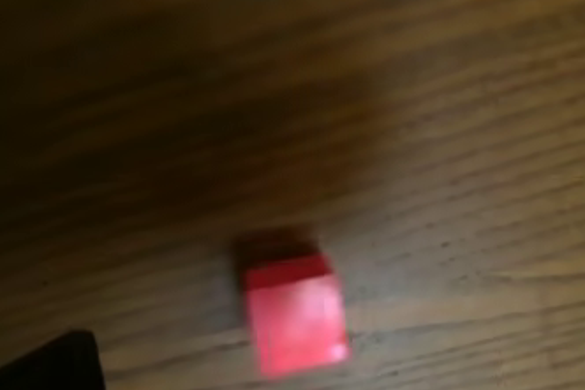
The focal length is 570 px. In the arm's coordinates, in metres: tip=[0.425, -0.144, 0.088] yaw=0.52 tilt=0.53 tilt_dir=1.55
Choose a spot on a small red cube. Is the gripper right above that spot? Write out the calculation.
Small red cube: at (296, 309)
Spot straight below the gripper: (313, 275)
Error right in the image ~ -0.005 m
Error up in the image ~ -0.010 m
Image right, in the arm's axes = (cos(yaw), sin(yaw)) = (cos(0.52), sin(0.52)) = (0.868, 0.497)
Image up, in the arm's axes = (-sin(yaw), cos(yaw)) = (-0.497, 0.868)
Move = error right * image right + error up * image up = -0.005 * (0.868, 0.497) + (-0.010) * (-0.497, 0.868) = (0.001, -0.011) m
Goal = tip + move = (0.425, -0.144) + (0.001, -0.011) = (0.426, -0.155) m
Length of the move = sqrt(0.001**2 + (-0.011)**2) = 0.011 m
Lined up (within 0.02 m)? 0.011 < 0.02, so yes
